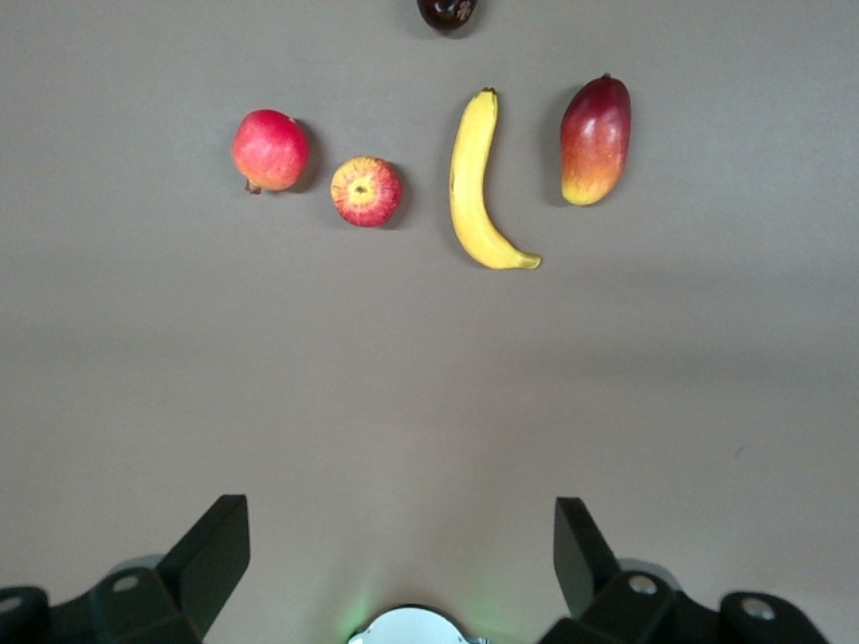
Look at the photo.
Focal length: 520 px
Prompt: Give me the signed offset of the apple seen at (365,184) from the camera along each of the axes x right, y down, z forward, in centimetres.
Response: [-6.9, -14.5, 52.5]

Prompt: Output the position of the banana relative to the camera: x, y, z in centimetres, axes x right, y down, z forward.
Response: [6.1, -8.5, 56.1]

